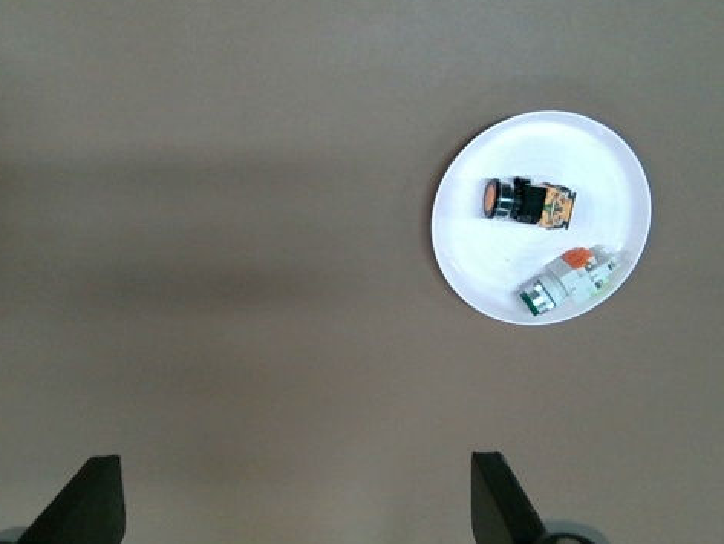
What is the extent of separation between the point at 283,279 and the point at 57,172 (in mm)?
216

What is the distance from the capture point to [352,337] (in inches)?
21.63

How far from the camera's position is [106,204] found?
1.654 ft

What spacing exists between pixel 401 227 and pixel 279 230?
107 mm

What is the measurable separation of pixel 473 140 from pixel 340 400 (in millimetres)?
269

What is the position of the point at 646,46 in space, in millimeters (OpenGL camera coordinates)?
(232, 184, -484)

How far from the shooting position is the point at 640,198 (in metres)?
0.509

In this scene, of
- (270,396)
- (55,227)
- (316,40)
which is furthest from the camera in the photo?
(270,396)

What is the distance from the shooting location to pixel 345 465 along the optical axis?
1.933 feet

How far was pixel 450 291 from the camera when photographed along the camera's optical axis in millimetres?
540

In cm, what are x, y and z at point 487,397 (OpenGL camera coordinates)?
(11.8, -11.9, -57.2)

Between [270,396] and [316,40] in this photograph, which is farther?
[270,396]

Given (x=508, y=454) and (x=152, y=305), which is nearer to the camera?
(x=152, y=305)

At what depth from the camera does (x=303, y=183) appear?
0.506 metres

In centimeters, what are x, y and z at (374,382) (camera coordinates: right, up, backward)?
(1.1, -10.3, -56.3)

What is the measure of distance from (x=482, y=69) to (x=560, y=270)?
0.182 meters

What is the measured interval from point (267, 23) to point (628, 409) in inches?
18.99

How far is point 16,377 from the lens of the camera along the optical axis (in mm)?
549

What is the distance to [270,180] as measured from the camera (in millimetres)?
504

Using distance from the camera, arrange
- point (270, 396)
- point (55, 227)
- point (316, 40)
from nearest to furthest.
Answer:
point (316, 40)
point (55, 227)
point (270, 396)

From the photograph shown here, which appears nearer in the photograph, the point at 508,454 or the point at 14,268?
the point at 14,268

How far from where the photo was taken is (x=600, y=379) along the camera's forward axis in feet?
1.873

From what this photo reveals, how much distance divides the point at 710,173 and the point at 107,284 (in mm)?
539
